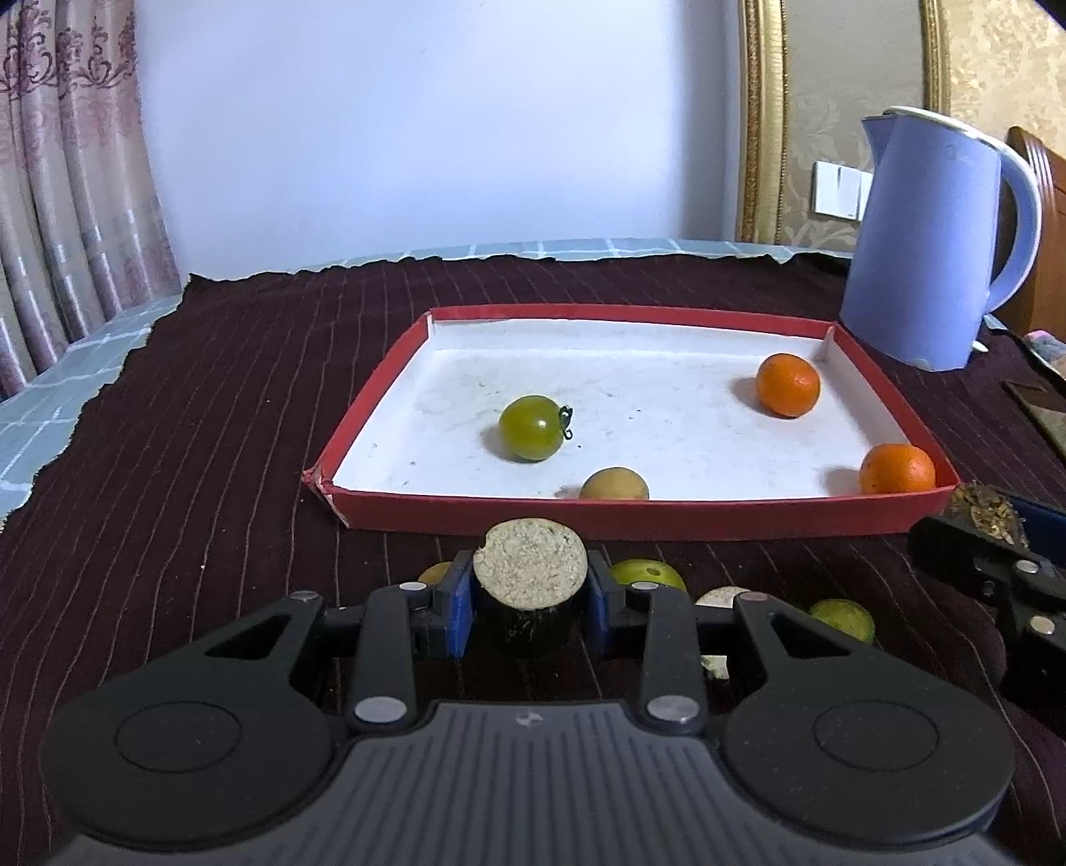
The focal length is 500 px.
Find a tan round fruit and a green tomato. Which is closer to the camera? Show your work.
Tan round fruit: at (614, 484), depth ≈ 21.0 cm
Green tomato: at (531, 428), depth ≈ 24.7 cm
Compare the depths: 21.0 < 24.7
Answer: tan round fruit
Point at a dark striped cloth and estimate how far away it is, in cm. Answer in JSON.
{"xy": [199, 433], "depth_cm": 30.2}
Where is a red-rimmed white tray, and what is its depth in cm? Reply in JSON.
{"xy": [466, 507], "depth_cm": 20.1}
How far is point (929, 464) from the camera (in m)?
0.190
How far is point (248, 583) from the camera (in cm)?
20.0
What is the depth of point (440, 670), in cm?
17.0
